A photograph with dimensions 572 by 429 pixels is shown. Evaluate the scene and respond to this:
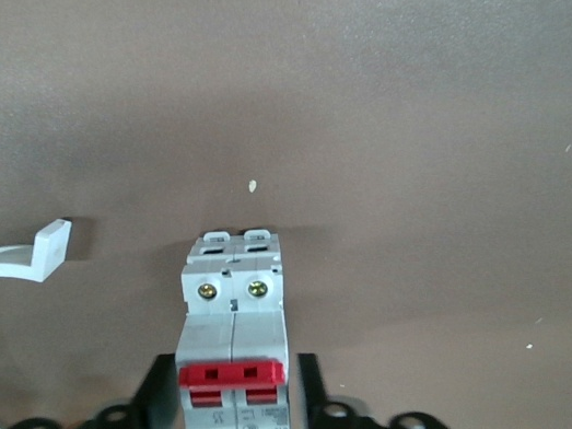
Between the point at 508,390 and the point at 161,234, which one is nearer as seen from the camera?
the point at 161,234

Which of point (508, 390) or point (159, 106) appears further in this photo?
point (508, 390)

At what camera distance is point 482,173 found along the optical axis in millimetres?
186

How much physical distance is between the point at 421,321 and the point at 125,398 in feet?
0.51

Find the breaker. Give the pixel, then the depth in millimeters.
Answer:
(235, 362), 132 millimeters

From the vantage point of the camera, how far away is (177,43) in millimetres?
163

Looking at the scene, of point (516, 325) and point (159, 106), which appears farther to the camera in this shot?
point (516, 325)

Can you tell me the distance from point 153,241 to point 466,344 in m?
0.16

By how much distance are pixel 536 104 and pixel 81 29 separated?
0.604 ft

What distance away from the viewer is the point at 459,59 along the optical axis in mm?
171

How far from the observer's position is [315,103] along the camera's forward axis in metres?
0.17

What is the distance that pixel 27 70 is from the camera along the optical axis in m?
0.16

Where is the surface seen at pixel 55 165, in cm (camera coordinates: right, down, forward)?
(-9.8, -2.1, 17.5)

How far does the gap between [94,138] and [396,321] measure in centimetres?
16.1

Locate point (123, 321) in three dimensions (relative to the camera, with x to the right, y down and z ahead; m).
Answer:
(-0.079, 0.052, 0.199)

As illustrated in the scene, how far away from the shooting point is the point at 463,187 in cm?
18.8

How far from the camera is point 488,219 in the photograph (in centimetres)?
19.3

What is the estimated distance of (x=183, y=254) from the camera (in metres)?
0.19
